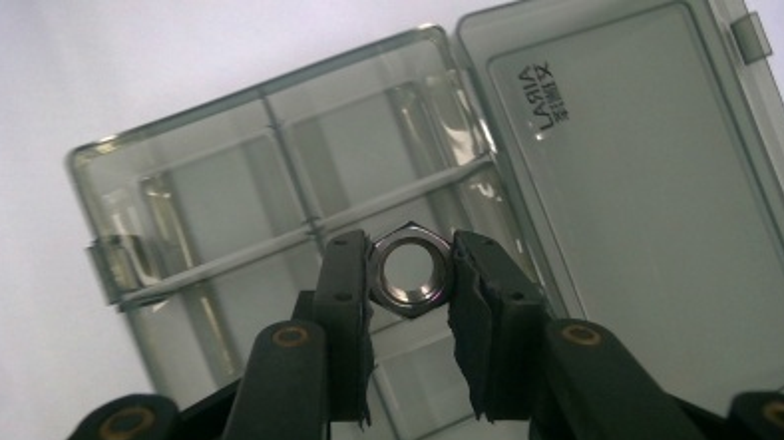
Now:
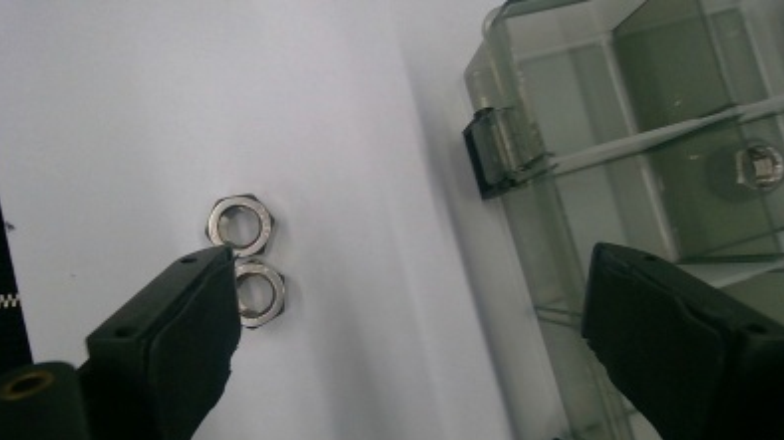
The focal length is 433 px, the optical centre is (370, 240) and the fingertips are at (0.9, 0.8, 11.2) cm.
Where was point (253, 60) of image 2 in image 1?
out of view
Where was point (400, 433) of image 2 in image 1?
out of view
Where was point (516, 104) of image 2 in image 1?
[114, 238]
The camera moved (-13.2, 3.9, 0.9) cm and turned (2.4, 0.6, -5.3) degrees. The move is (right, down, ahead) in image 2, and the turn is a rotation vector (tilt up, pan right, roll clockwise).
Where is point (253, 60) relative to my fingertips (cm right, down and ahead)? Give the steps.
Same point in image 1: out of view, so can't triangulate
Estimated depth ≈ 16.0 cm
Right of the camera = (x − centre x) × depth ÷ focal length = (253 − 370) × 16.0 ÷ 433 = -4.3 cm
Down from the camera = (y − centre y) × depth ÷ focal length = (60 − 240) × 16.0 ÷ 433 = -6.7 cm
From the fingertips = (right, down, depth) − fingertips = (-4.3, -6.7, 16.0) − (0.9, 0.8, 11.2) = (-5.2, -7.5, 4.8) cm
Would the fingertips close on that exact spot? no
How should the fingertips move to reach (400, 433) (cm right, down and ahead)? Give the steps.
Same point in image 1: out of view, so can't triangulate
Estimated depth ≈ 15.7 cm
Right of the camera = (x − centre x) × depth ÷ focal length = (400 − 370) × 15.7 ÷ 433 = 1.1 cm
Down from the camera = (y − centre y) × depth ÷ focal length = (433 − 240) × 15.7 ÷ 433 = 7.0 cm
From the fingertips = (right, down, depth) − fingertips = (1.1, 7.0, 15.7) − (0.9, 0.8, 11.2) = (0.2, 6.2, 4.5) cm
Would the fingertips close on that exact spot? no
